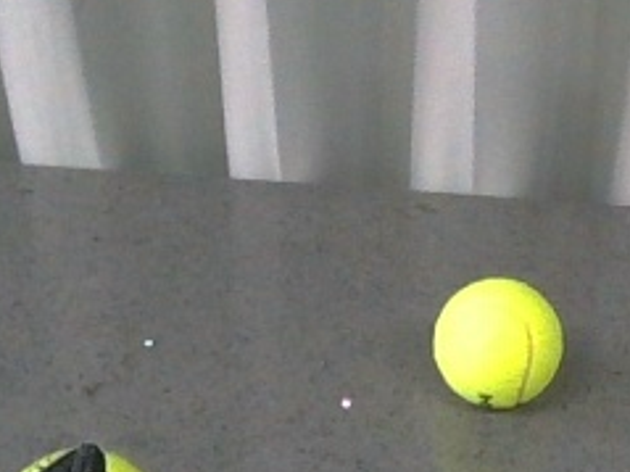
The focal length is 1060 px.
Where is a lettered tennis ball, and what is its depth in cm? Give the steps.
Pixel: (496, 328)
Edges: (469, 285), (526, 398)
Span in pixels = sqrt((526 - 469)^2 + (398 - 285)^2) = 127 px
Physical span: about 6.5 cm
Distance = focal length * physical span / span in pixels = 1060 * 6.5 / 127 = 54.3 cm
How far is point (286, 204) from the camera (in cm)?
75.4
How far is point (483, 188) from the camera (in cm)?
76.2
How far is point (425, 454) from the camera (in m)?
0.525
